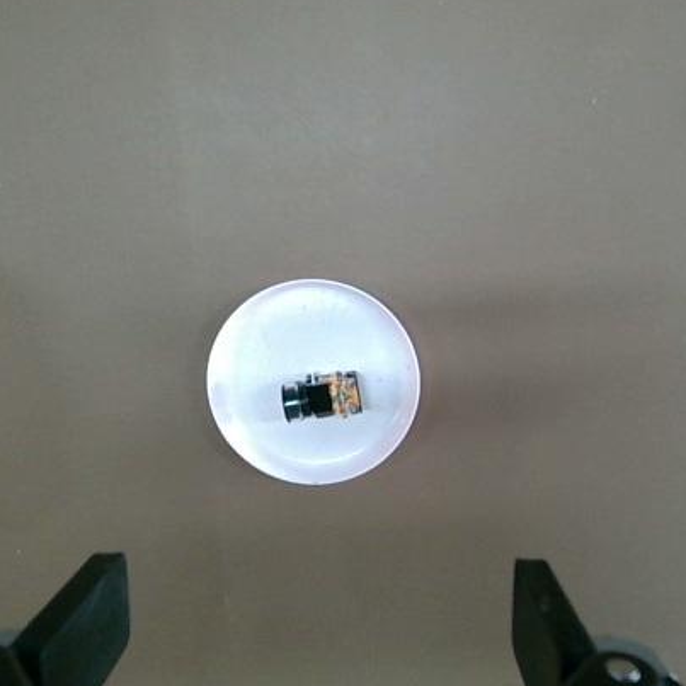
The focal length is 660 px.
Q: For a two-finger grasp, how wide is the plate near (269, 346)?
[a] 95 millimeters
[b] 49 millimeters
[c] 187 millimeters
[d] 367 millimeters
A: c
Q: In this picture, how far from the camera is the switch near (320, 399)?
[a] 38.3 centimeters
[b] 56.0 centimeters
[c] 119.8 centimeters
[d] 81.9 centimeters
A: b
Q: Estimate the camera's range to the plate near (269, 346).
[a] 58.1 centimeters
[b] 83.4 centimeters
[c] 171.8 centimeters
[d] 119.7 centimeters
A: a
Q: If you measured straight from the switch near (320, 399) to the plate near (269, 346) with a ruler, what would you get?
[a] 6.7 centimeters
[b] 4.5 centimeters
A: a
